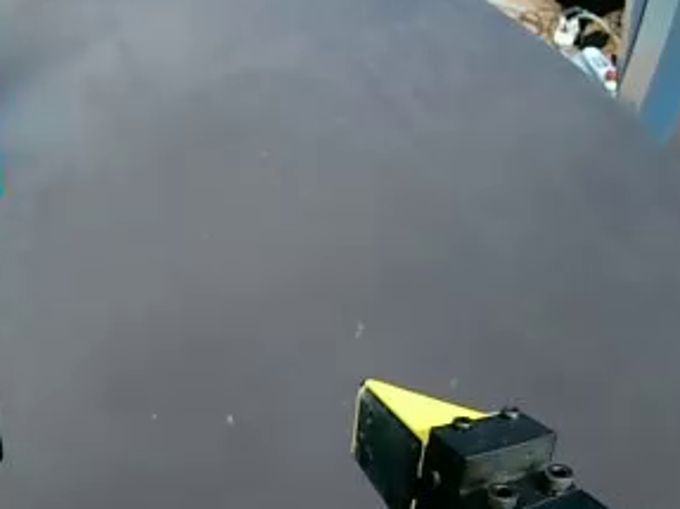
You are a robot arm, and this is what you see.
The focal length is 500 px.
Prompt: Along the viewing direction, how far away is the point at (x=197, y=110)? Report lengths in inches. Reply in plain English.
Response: The point at (x=197, y=110) has a depth from the camera of 19.3 in.

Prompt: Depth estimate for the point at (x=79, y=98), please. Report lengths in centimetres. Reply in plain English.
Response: The depth of the point at (x=79, y=98) is 50.8 cm.

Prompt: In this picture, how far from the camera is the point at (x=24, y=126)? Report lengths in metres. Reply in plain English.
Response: The point at (x=24, y=126) sits 0.486 m from the camera.

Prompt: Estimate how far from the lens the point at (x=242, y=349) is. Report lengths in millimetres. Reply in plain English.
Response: From the lens, the point at (x=242, y=349) is about 357 mm away.

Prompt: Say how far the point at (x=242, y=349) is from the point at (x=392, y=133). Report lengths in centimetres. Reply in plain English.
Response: Measured in 3D, the distance from the point at (x=242, y=349) to the point at (x=392, y=133) is 24.3 cm.

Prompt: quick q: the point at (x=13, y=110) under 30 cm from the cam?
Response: No

